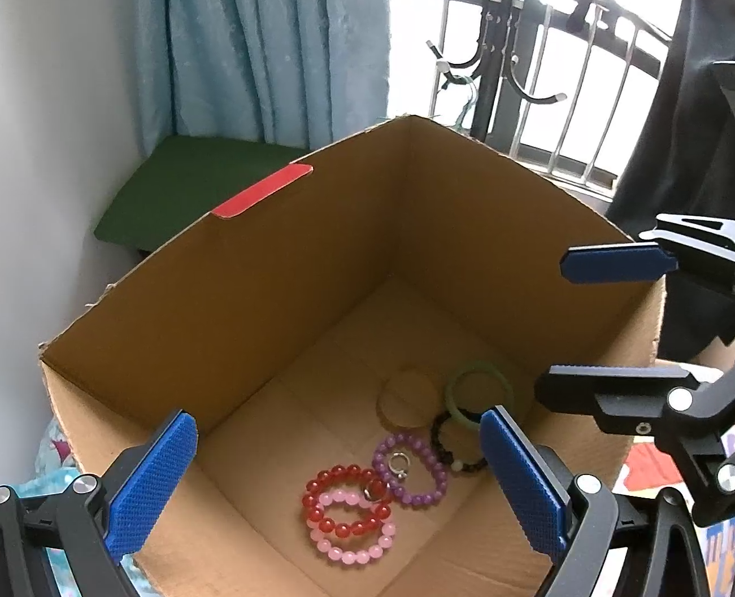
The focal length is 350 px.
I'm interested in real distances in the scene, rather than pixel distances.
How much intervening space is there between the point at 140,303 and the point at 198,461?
0.20 m

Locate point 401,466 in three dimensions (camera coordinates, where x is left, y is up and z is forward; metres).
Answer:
(-0.034, -0.153, 0.293)

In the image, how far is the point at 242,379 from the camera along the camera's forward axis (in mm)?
286

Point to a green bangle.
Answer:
(481, 395)

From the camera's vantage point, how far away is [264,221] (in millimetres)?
201

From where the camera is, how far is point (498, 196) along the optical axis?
253 mm

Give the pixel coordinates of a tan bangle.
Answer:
(408, 397)

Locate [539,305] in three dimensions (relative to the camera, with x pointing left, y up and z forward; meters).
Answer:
(-0.154, -0.004, 0.287)

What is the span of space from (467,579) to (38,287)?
2.609ft

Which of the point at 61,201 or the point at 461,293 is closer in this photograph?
the point at 461,293

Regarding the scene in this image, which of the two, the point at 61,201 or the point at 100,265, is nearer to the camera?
the point at 61,201

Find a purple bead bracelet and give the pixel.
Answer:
(410, 470)

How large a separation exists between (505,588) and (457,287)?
280mm

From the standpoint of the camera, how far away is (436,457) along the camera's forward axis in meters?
0.30

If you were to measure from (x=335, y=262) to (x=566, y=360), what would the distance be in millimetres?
237

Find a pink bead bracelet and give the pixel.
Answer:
[362,558]

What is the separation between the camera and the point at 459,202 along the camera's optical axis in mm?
283

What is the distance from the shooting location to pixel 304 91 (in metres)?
0.63

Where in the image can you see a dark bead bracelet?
(456, 443)

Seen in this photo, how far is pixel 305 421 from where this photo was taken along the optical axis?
313 millimetres

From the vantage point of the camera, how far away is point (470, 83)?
406 mm

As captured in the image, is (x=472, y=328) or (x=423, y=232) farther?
(x=472, y=328)

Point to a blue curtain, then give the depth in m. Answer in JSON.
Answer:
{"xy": [260, 42], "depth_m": 0.539}
